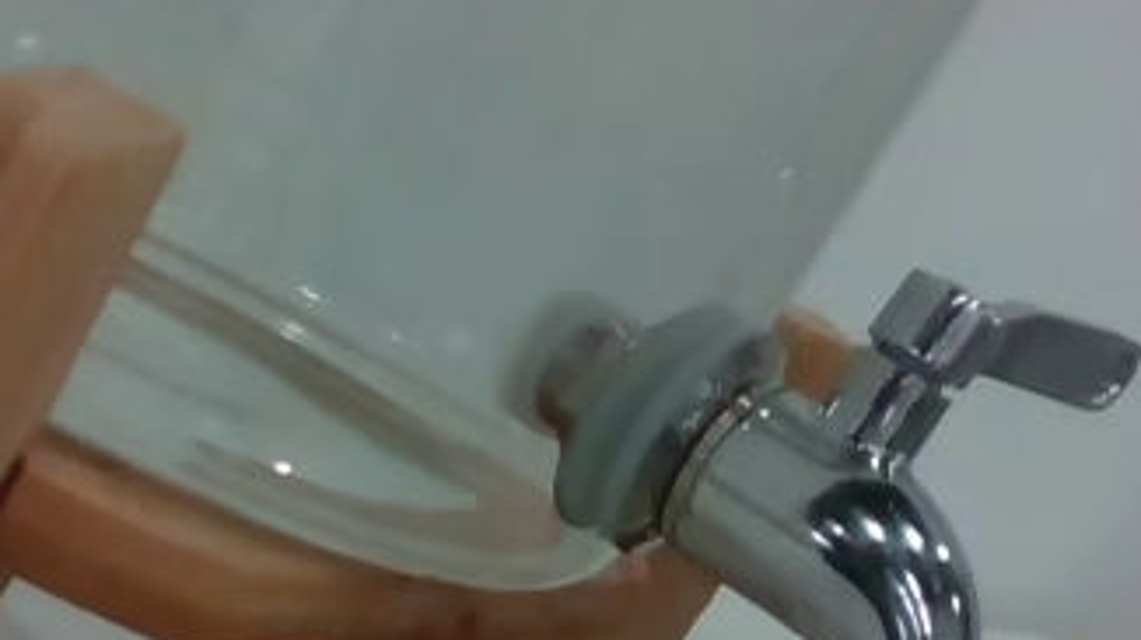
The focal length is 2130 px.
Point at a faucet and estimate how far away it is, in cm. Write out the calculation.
Location: (792, 494)
Endpoints: (545, 336), (950, 527)
Apparent span = √((950 − 545)² + (527 − 336)²) = 448 px
Physical span ≈ 5.2 cm
Distance from the camera = focal length × physical span / apparent span = 2130 × 5.2 / 448 = 24.7 cm
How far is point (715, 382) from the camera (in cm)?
24.7
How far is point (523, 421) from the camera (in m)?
0.262
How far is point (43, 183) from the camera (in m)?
0.190
